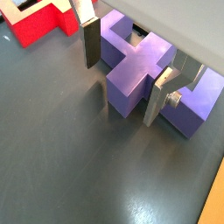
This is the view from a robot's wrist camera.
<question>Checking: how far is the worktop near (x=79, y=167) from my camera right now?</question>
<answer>0.14 m</answer>
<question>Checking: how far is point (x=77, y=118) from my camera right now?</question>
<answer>0.16 m</answer>
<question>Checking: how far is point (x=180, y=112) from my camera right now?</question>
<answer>0.14 m</answer>
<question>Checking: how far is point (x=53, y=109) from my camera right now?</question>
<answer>0.17 m</answer>
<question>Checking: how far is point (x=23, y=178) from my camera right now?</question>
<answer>0.13 m</answer>
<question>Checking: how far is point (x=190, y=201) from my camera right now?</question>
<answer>0.12 m</answer>
